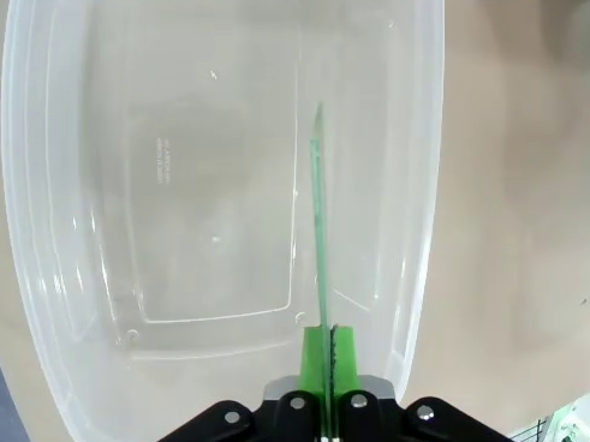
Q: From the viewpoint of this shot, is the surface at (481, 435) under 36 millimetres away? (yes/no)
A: no
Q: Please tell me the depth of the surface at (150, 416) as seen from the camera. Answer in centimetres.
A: 32.0 centimetres
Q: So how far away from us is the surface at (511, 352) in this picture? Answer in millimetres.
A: 434 millimetres
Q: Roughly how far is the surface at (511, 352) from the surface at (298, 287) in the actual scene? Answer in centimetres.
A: 28.1 centimetres
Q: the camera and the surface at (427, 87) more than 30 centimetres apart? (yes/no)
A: no
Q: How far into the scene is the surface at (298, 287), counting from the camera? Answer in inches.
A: 13.0 inches
